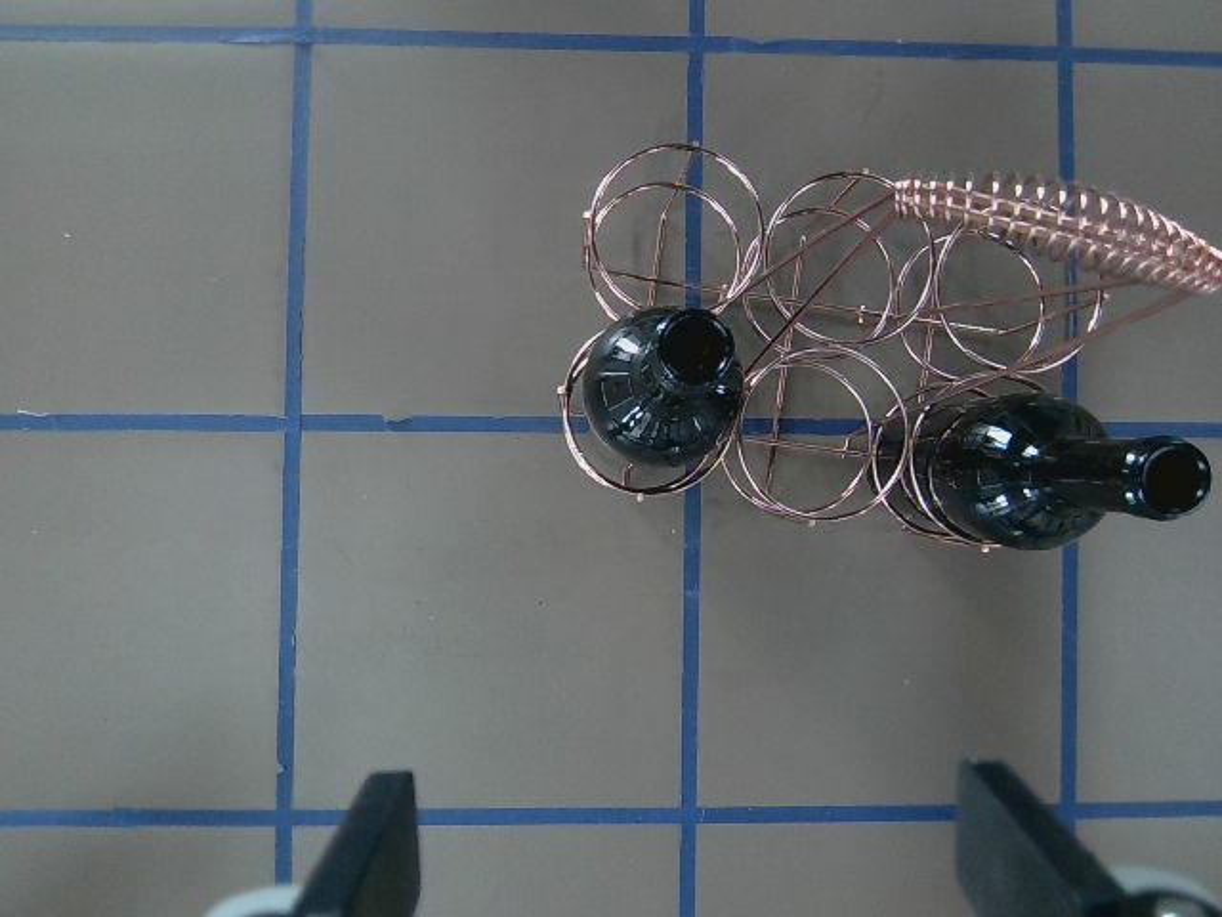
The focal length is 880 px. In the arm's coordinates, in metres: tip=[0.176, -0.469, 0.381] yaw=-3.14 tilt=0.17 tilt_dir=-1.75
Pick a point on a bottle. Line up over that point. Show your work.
Bottle: pixel (663, 373)
Spot straight below the gripper: (619, 598)
Error right in the picture: about 0.008 m
Error up in the picture: about 0.096 m
Picture right, in the arm's axes = (cos(yaw), sin(yaw)) = (cos(-3.14), sin(-3.14)) = (-1.000, -0.002)
Picture up, in the arm's axes = (-sin(yaw), cos(yaw)) = (0.002, -1.000)
Move = error right * picture right + error up * picture up = 0.008 * (-1.000, -0.002) + 0.096 * (0.002, -1.000) = (-0.008, -0.096) m
New position = tip + move = (0.176, -0.469) + (-0.008, -0.096) = (0.168, -0.565) m
Length of the move = sqrt((-0.008)^2 + (-0.096)^2) = 0.096 m
Lined up to begin with (within 0.02 m)? 0.096 >= 0.02, so no
